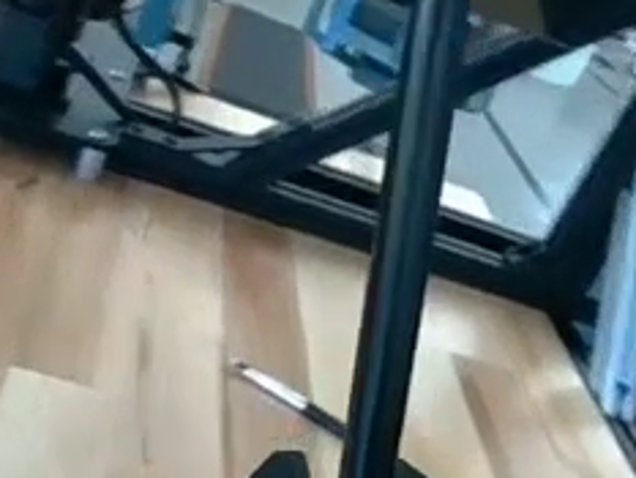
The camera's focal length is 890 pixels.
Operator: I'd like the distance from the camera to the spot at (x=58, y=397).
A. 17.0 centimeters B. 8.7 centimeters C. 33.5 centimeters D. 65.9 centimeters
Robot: C
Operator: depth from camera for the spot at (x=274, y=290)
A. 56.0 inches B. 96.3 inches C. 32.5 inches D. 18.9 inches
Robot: D
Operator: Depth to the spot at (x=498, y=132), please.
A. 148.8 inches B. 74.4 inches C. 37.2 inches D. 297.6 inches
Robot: A
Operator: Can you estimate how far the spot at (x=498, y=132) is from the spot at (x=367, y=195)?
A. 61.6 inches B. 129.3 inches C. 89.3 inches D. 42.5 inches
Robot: B
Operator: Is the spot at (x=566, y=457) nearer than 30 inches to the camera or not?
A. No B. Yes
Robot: B
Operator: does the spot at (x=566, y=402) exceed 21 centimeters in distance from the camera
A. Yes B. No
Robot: A
